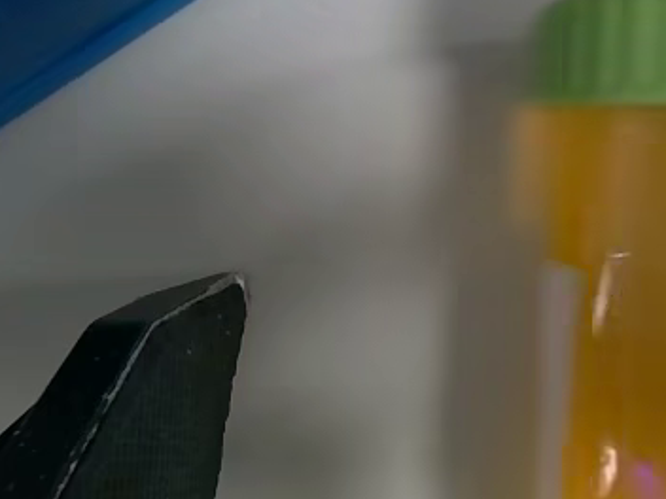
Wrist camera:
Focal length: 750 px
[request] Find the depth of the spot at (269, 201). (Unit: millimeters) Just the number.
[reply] 118
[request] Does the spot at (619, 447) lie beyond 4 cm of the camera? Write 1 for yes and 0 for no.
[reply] 1
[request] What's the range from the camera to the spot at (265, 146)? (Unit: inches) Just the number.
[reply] 4.6
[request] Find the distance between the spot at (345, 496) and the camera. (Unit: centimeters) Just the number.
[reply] 12.0
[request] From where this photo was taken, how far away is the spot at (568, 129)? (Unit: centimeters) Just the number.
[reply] 8.8
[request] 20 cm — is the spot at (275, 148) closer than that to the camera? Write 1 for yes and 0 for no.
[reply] 1
